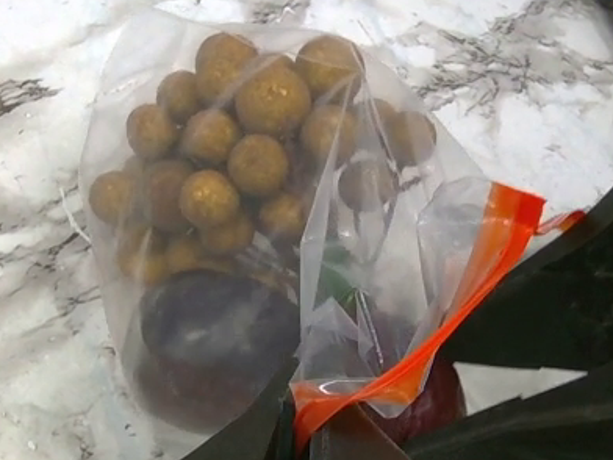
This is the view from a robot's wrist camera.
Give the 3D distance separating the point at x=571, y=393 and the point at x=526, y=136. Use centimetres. 30.9
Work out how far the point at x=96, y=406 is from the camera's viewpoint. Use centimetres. 27.3
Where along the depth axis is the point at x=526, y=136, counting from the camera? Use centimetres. 43.2
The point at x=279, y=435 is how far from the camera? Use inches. 3.6
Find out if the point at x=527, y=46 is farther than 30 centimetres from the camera yes
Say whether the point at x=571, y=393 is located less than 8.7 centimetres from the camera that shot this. no
